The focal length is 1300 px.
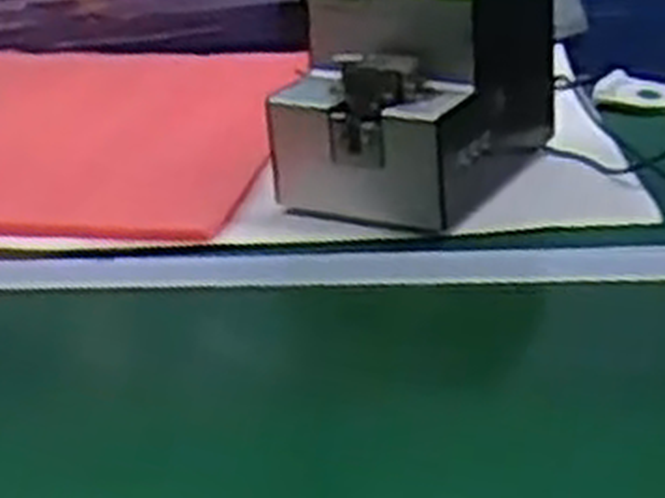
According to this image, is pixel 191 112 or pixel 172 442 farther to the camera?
pixel 172 442

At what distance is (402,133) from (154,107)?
1.298ft

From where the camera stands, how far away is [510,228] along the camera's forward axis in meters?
0.813

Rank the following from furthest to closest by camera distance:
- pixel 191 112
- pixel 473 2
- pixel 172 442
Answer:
pixel 172 442, pixel 191 112, pixel 473 2

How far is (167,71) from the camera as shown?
1154 mm

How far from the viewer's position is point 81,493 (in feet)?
4.080

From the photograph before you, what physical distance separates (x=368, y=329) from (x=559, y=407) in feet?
0.643

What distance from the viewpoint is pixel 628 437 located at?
3.951 ft

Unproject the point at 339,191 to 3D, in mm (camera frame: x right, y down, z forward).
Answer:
(4, -37, 829)

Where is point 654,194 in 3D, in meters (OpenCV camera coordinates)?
(0.213, -0.036, 0.851)

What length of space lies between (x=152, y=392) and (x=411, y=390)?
24.7cm

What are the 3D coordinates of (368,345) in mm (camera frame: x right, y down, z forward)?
(35, 93, 1243)

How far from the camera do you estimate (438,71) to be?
81.9 centimetres

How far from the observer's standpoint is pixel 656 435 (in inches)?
47.08

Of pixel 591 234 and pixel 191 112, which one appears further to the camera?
pixel 191 112

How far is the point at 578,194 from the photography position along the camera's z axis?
85.2 centimetres

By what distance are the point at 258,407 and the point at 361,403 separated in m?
0.099

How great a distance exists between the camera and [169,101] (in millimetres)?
1141

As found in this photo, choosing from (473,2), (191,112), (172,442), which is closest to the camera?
(473,2)

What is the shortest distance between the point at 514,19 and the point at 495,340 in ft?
1.504

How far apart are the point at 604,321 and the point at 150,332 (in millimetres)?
427

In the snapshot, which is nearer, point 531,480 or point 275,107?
point 275,107

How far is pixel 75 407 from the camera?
123.2 cm
